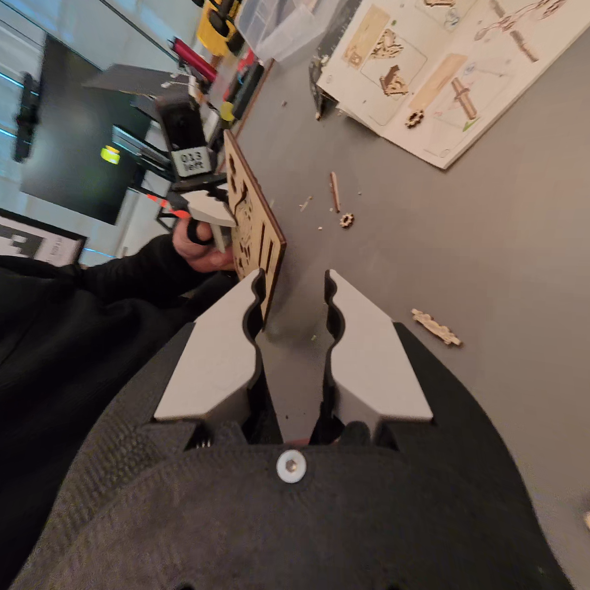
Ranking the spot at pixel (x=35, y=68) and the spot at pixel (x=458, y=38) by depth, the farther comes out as the spot at pixel (x=35, y=68).
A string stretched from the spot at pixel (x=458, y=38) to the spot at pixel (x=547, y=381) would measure 25 cm.
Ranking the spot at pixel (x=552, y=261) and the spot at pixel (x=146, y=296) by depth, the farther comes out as the spot at pixel (x=146, y=296).
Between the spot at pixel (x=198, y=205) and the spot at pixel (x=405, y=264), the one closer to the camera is the spot at pixel (x=405, y=264).
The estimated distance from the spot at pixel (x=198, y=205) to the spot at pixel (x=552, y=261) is 25 cm.
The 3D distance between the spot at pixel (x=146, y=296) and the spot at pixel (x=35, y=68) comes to 512 cm.
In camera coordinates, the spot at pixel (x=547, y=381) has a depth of 11 cm.
